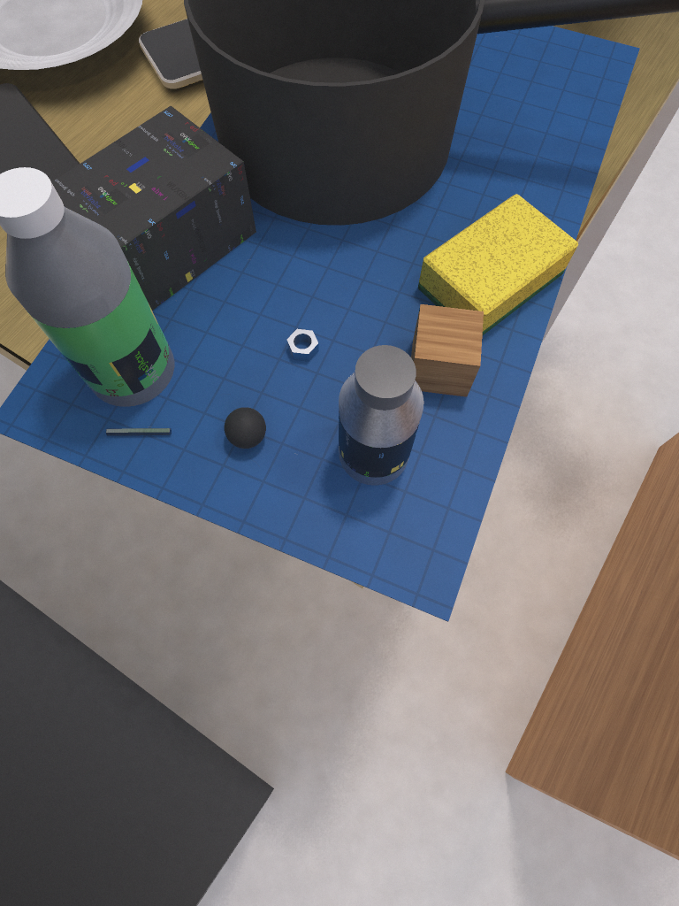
1. Is it the case that the spot at pixel [98, 7] lies farther from the camera than the ball near [245, 427]? Return JSON.
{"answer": true}
2. From the camera's point of view, which is nearer: the spot at pixel [64, 164] or the block near [447, 349]? Return JSON.
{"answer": "block near [447, 349]"}
3. Which lies at a shorter distance from the camera: the spot at pixel [185, 39] or the sponge near [497, 262]? Return JSON.
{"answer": "sponge near [497, 262]"}
4. Find the distance between the spot at pixel [99, 34] and the camera. [meters] Return JSON.
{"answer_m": 0.533}
5. Could you estimate how far the spot at pixel [115, 372] is from the camera, in meters? Return JSON.
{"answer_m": 0.354}
6. how far away is the spot at pixel [304, 641] from the camera in this shot
[meters] Return JSON.
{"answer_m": 1.131}
